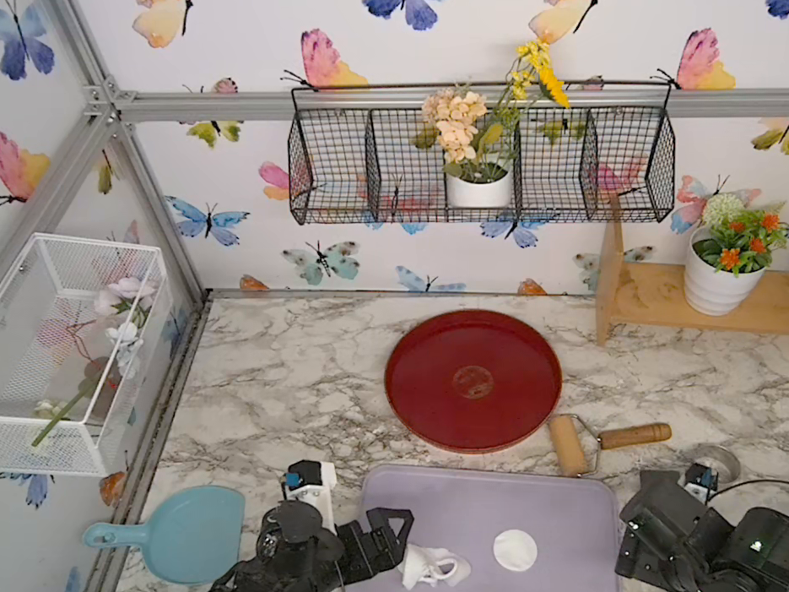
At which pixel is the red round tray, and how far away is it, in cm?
(470, 380), 110.5 cm
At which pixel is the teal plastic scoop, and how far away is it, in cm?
(187, 535), 92.1 cm
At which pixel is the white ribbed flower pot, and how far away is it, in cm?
(710, 291), 105.9 cm
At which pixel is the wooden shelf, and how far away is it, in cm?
(653, 297), 113.0 cm
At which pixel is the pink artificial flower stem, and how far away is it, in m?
(126, 341), 0.717 m
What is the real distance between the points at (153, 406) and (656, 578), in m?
0.888
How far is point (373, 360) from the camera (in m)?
1.131
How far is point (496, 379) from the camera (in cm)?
110.2
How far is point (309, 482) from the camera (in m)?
0.713
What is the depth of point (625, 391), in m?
1.097
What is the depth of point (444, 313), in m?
1.168
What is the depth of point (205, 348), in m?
1.158
